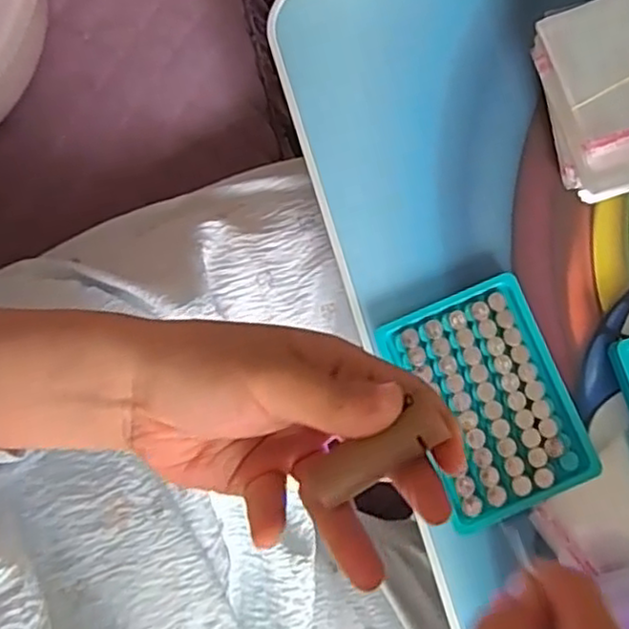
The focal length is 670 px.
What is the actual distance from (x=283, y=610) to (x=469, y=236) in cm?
25.1

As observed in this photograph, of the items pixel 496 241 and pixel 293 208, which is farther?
pixel 293 208

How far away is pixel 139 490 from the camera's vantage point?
37.0cm

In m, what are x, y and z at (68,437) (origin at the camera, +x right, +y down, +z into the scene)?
(-0.095, 0.046, 0.293)

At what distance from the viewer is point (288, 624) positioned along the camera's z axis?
424 mm

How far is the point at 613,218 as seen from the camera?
40.4 cm

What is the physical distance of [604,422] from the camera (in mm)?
408

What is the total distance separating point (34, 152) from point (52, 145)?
0.01 m

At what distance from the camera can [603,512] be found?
0.44 metres

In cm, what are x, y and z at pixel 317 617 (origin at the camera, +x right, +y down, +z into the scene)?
(0.6, 19.0, 46.8)

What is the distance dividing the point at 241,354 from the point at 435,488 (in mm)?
82

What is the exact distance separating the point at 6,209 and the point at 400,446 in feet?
1.39

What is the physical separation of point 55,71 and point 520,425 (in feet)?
1.42

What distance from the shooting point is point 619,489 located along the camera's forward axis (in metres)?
0.44

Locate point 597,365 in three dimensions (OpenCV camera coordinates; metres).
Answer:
(0.179, 0.030, 0.409)

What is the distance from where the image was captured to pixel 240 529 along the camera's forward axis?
0.44m

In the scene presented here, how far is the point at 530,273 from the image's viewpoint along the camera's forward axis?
42.0 centimetres

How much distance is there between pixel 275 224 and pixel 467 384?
0.17 m

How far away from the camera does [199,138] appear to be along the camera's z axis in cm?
54.7
